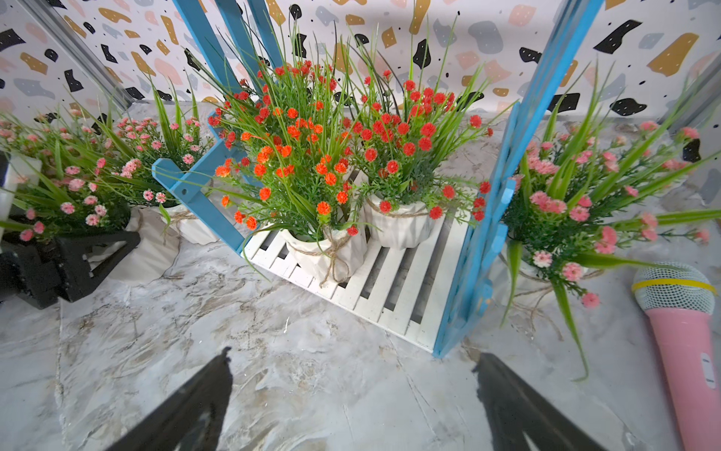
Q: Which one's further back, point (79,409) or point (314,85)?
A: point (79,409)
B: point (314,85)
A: A
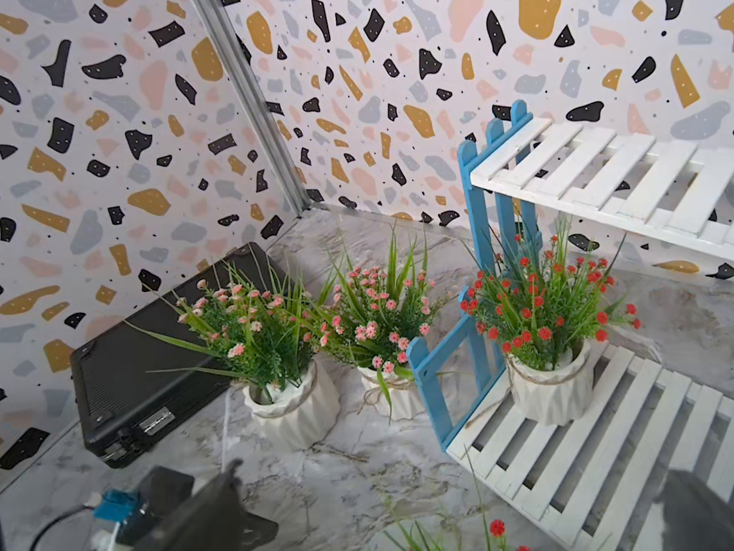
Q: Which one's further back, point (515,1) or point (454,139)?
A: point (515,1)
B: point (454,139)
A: B
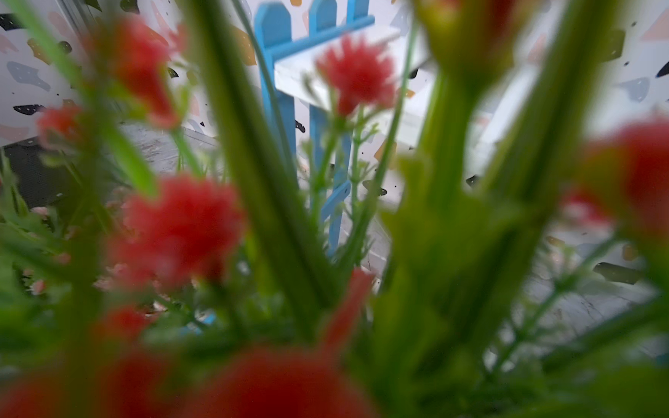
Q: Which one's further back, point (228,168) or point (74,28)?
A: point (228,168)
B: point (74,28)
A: B
